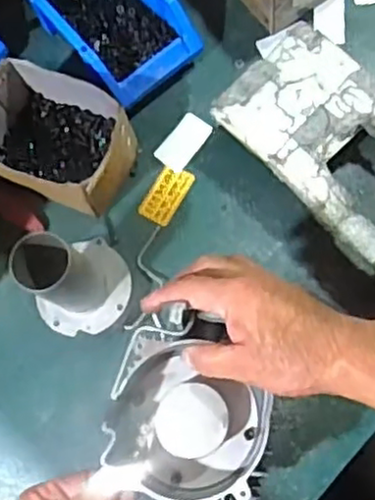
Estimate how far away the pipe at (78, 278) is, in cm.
63.6
